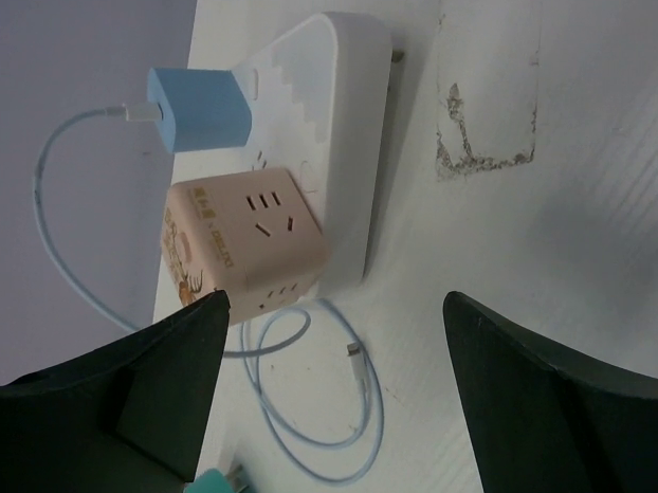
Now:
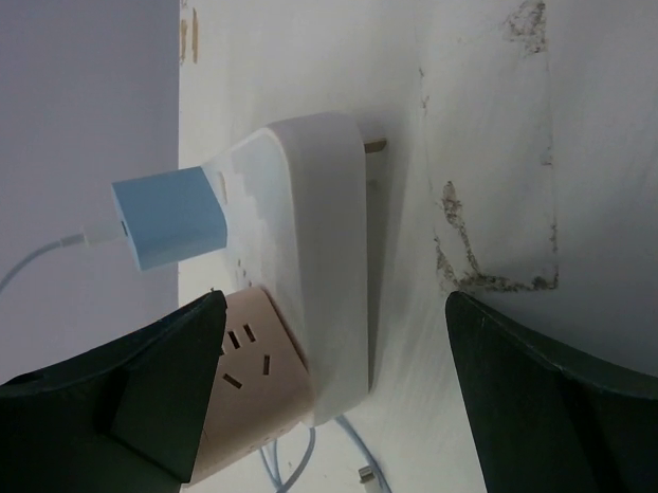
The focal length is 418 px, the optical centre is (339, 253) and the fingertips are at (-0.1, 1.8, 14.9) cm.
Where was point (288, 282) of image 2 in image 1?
[316, 157]
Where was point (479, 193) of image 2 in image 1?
[479, 92]
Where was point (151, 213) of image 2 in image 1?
[191, 99]
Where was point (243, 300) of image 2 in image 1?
[270, 176]
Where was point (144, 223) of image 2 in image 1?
[185, 108]
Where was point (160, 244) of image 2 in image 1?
[197, 128]
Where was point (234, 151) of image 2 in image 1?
[277, 44]
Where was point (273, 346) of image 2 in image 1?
[295, 212]
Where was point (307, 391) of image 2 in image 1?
[322, 254]
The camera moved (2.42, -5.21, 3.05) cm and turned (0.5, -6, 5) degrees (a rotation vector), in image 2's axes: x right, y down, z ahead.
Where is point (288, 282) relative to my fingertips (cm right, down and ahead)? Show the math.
Same point in image 1: (316, 157)
Lens distortion: small
With the camera's turn undone = (316, 157) rotated by (-0.5, 6, -5) degrees = (352, 161)
Shift in y = 161 - 282 = -121 px
Pixels from centre = 161 - 253 = -92 px
Depth = (focal length × move down - pixels from centre × move ahead) / shift = (418 × (-5.21) - (-92) × 3.05) / (-121) = (-2177.78 - (-280.6)) / (-121) = -1897.18 / (-121) = 15.7 cm
Right of the camera = (x - centre x) × depth / focal length = (288 - 339) × 15.7 / 418 = -1.9 cm
Down from the camera = (y - centre y) × depth / focal length = (282 - 253) × 15.7 / 418 = 1.1 cm
From the fingertips = (right, down, depth) - fingertips = (-1.9, 1.1, 15.7) - (-0.1, 1.8, 14.9) = (-1.8, -0.7, 0.8) cm
Between the fingers? maybe
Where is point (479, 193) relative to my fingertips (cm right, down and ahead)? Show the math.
Same point in image 1: (479, 92)
Lens distortion: small
With the camera's turn undone = (479, 92) rotated by (-0.5, 6, -5) degrees = (514, 76)
Shift in y = 76 - 193 = -117 px
Pixels from centre = 76 - 253 = -177 px
Depth = (focal length × move down - pixels from centre × move ahead) / shift = (418 × (-5.21) - (-177) × 3.05) / (-117) = (-2177.78 - (-539.85)) / (-117) = -1637.93 / (-117) = 14.0 cm
Right of the camera = (x - centre x) × depth / focal length = (479 - 339) × 14.0 / 418 = 4.7 cm
Down from the camera = (y - centre y) × depth / focal length = (193 - 253) × 14.0 / 418 = -2.0 cm
From the fingertips = (right, down, depth) - fingertips = (4.7, -2.0, 14.0) - (-0.1, 1.8, 14.9) = (4.8, -3.8, -0.9) cm
Between the fingers? no
